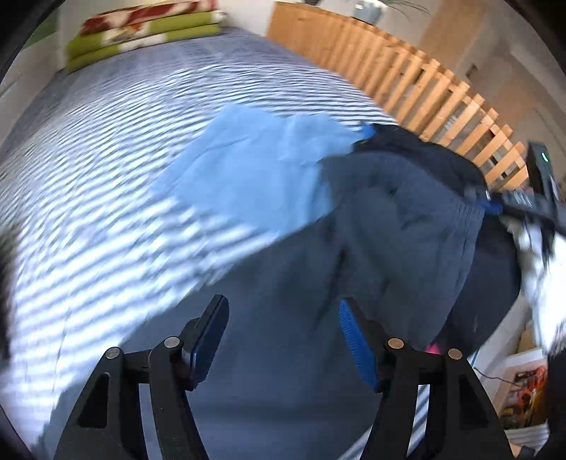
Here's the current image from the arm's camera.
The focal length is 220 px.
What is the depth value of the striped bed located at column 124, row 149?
30.3 cm
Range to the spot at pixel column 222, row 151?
33.3 cm
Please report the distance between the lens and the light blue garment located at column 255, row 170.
32.6 cm
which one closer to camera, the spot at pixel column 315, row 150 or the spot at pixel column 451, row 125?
the spot at pixel column 315, row 150
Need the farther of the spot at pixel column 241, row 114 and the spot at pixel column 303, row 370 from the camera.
the spot at pixel column 241, row 114
